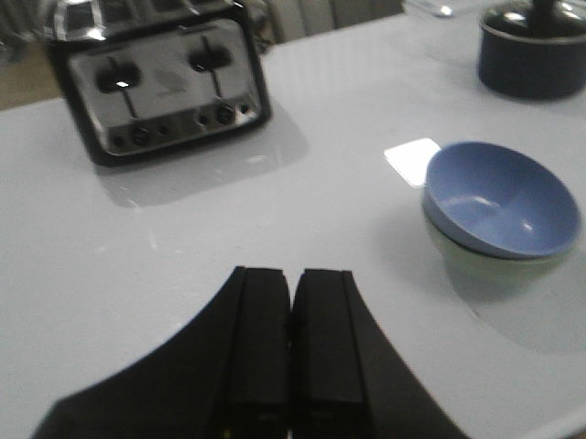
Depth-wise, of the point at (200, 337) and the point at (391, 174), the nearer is the point at (200, 337).
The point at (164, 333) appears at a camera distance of 40.9 centimeters.
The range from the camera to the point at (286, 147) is 63.3 centimeters.
